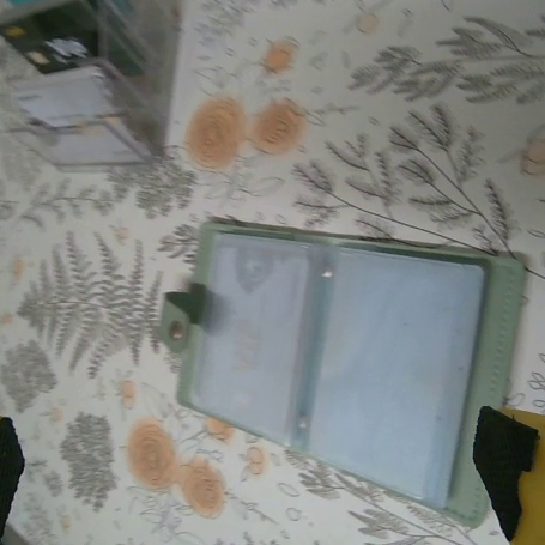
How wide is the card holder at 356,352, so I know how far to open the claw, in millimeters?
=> Around 101 mm, I'd say.
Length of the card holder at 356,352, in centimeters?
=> About 15.6 cm, I think.
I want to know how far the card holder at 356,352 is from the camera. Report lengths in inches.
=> 8.1 in.
